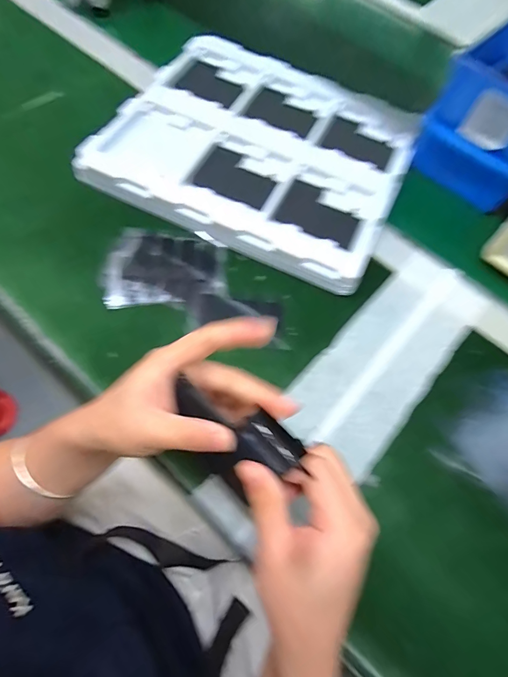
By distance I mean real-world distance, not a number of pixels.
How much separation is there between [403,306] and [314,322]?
0.096 m

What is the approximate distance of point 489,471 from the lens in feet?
1.014

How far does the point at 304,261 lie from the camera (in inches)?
13.90

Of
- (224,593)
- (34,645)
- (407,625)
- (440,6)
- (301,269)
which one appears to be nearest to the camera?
(34,645)

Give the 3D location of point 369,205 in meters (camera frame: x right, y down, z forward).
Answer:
(0.126, -0.144, 0.397)

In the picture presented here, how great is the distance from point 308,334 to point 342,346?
0.034 meters

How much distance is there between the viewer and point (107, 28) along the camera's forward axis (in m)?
0.571

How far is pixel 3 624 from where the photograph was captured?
0.676 feet

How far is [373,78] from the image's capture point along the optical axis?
0.691 meters

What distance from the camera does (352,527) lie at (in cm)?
19.4

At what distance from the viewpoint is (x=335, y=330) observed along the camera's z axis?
0.356m

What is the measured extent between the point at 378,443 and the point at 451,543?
0.089 metres

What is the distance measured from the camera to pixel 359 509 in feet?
0.675

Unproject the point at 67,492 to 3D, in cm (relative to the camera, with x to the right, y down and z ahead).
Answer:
(-15.0, 12.4, 29.5)

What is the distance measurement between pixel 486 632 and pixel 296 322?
275 millimetres

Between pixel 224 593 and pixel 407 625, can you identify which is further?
pixel 224 593

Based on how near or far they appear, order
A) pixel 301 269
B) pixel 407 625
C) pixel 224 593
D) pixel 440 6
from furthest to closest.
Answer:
pixel 440 6 → pixel 224 593 → pixel 301 269 → pixel 407 625

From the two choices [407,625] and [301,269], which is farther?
[301,269]

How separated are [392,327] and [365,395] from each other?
79 millimetres

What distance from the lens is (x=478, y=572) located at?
0.912ft

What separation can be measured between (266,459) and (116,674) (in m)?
0.194

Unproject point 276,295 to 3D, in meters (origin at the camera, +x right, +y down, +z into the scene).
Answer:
(0.022, -0.043, 0.367)

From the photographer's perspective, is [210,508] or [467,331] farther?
[467,331]
